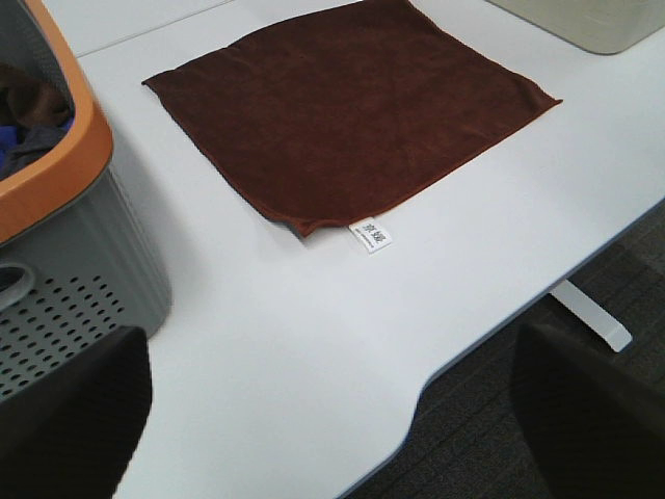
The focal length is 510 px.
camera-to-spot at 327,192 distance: 18.9 inches.
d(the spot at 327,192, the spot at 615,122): 12.1 inches.
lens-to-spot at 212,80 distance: 23.6 inches.
